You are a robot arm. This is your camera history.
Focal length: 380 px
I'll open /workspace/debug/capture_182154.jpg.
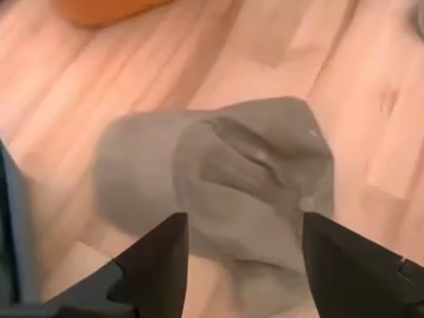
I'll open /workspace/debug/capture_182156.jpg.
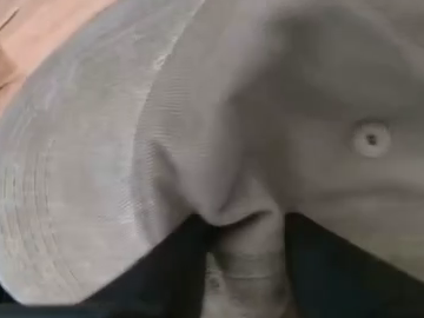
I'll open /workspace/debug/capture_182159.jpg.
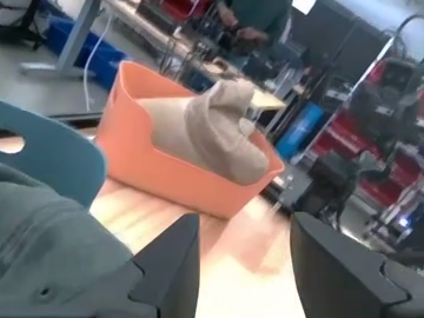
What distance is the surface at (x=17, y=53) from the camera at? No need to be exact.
2915 millimetres.

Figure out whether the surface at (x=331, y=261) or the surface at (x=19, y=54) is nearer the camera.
The surface at (x=331, y=261).

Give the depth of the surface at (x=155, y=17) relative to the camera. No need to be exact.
2370 millimetres.

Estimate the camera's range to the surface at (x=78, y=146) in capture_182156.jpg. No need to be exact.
125 millimetres.

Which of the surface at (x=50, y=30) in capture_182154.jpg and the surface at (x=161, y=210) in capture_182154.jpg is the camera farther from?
The surface at (x=50, y=30) in capture_182154.jpg.

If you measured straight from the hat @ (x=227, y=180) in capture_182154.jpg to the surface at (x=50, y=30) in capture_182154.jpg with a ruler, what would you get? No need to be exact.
295 millimetres.

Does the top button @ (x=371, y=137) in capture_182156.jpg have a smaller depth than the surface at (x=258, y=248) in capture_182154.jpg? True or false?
True.

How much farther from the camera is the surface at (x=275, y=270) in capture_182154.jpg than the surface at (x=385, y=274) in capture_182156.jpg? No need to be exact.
239 millimetres.

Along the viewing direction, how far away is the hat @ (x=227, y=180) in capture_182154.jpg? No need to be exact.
336 millimetres.

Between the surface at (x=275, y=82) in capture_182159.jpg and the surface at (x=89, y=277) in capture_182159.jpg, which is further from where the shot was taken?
The surface at (x=275, y=82) in capture_182159.jpg.

